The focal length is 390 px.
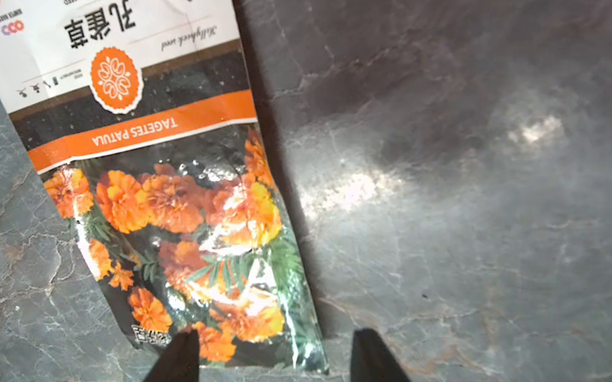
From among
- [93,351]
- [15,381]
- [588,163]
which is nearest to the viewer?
[588,163]

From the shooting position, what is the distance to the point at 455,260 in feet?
0.497

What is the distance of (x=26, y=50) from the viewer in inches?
5.68

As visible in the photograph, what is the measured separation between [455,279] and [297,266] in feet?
0.195

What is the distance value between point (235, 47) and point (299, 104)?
0.029 meters

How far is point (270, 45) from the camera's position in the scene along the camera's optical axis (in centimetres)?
12.9

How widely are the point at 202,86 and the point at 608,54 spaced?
0.412 ft

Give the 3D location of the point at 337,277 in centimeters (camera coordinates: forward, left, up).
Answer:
(16.6, -1.2, -3.2)

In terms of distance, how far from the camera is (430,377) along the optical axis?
17.8 cm

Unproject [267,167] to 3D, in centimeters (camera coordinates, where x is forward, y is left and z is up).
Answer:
(14.6, 1.5, 0.9)

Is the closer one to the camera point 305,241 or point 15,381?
point 305,241

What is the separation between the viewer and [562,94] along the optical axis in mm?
120

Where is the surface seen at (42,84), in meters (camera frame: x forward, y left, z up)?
(0.149, 0.112, 0.042)

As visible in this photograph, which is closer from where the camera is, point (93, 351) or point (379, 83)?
point (379, 83)

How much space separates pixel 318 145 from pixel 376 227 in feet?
0.121

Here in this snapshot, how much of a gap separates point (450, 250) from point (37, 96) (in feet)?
0.580

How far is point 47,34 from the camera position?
0.461 ft

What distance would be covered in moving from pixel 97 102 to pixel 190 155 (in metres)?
0.044

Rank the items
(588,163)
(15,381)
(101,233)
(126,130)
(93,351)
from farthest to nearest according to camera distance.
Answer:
(15,381) > (93,351) > (101,233) > (126,130) > (588,163)

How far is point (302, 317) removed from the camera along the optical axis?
0.555ft

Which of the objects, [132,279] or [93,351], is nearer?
[132,279]

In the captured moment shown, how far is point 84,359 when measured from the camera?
0.229m

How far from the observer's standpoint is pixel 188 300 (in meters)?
0.178
